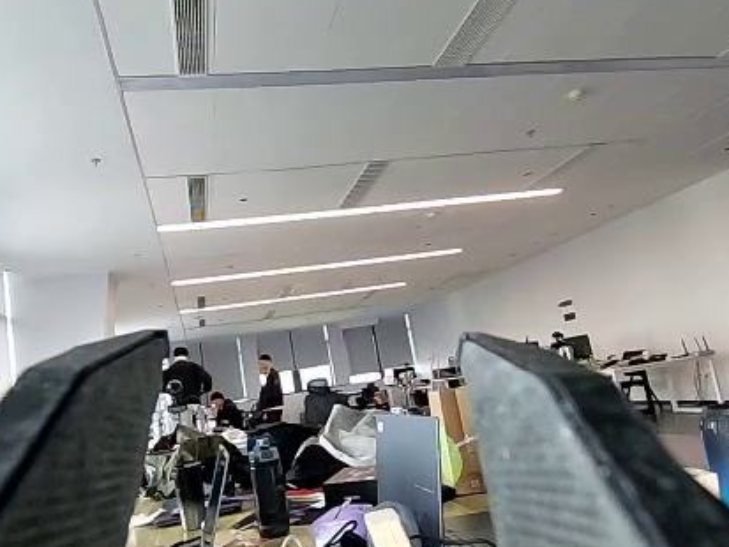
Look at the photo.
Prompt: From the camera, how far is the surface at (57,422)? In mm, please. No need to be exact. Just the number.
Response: 61

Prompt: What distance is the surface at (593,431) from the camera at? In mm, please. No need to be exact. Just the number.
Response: 63

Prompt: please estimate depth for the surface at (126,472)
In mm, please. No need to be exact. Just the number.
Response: 77

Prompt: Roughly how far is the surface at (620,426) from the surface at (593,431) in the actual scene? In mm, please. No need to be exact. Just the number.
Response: 3

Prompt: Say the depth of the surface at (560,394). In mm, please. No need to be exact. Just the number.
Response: 69

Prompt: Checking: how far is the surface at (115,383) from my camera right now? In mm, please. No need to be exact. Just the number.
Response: 75

